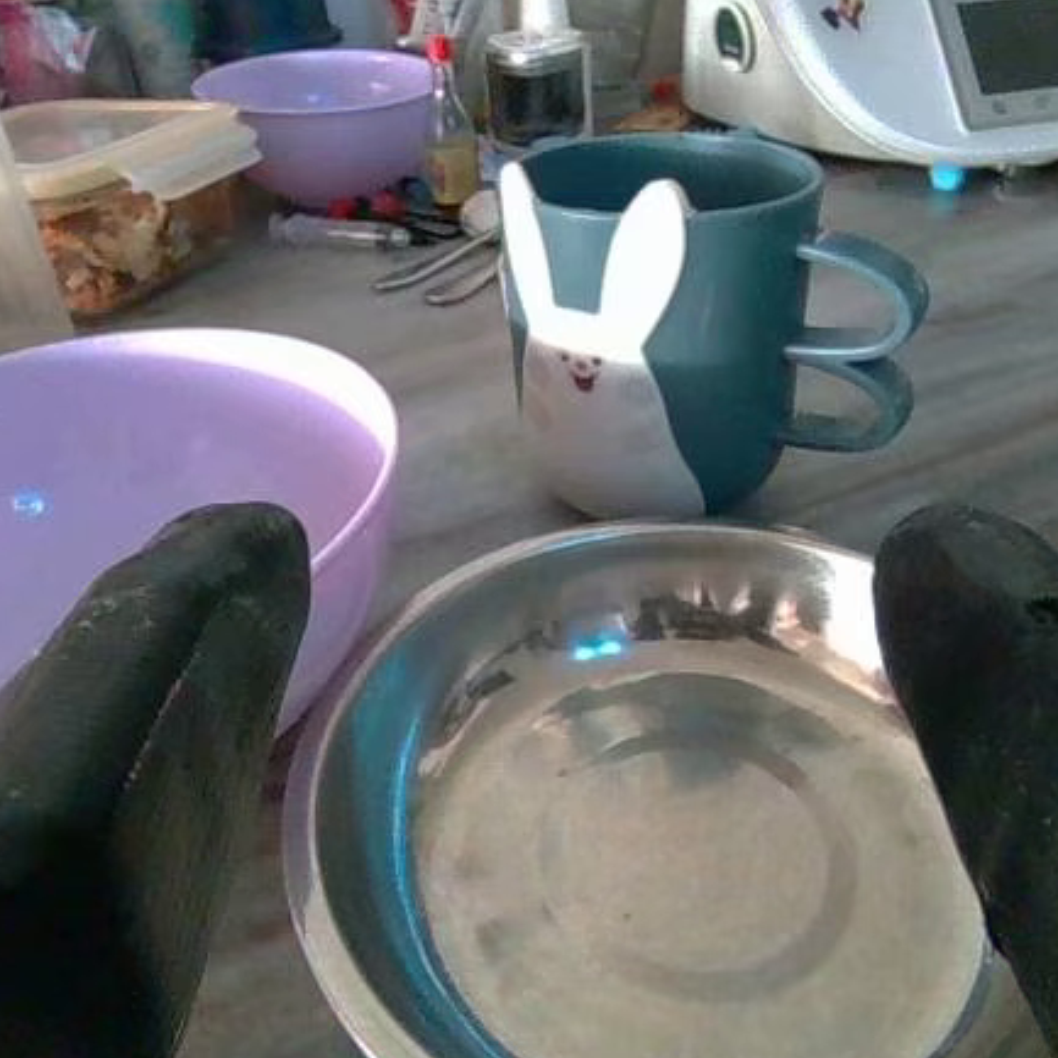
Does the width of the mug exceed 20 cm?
nope
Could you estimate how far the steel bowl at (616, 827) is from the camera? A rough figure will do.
19 cm
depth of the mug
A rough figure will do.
22 cm
